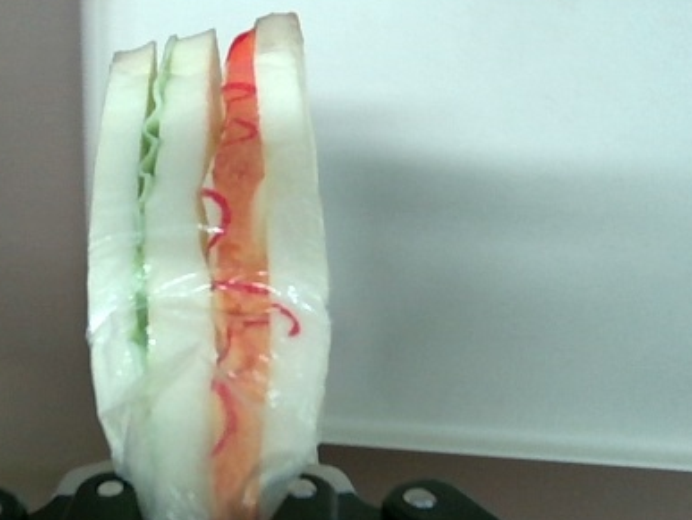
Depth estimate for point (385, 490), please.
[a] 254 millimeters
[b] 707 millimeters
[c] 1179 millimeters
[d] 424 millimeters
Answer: d
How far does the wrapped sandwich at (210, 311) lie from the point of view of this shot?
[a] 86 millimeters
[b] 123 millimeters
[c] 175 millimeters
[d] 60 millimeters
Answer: b
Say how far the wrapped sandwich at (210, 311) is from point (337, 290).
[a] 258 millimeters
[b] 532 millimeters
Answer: a
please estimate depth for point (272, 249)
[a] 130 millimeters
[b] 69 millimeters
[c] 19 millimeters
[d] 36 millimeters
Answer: a
